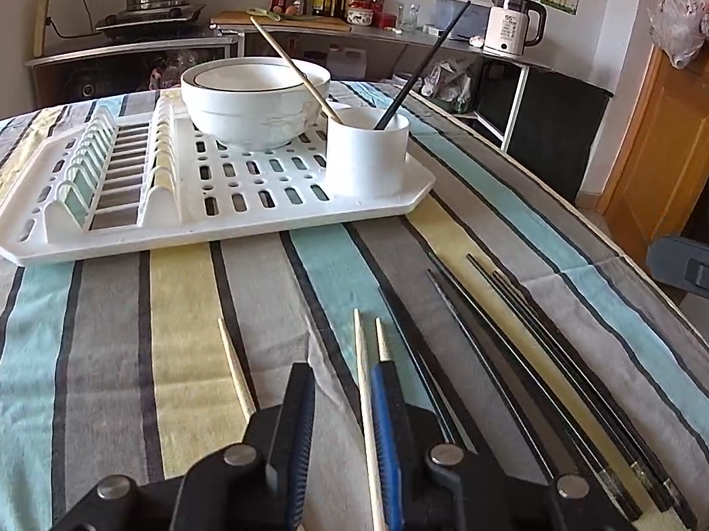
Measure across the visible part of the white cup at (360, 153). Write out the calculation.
Real size ≈ 6.5 cm
Opposite edges: (326, 151), (406, 156)
Apparent size = √((406 − 326)² + (156 − 151)²) = 80 px
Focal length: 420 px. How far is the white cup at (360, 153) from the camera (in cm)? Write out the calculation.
Depth = focal length × real size / apparent size = 420 × 6.5 / 80 = 34.1 cm
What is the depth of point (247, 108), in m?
0.345
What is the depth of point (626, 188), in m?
1.743
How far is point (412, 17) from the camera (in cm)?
144.9
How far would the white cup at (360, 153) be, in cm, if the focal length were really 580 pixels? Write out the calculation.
Depth = focal length × real size / apparent size = 580 × 6.5 / 80 = 47.1 cm
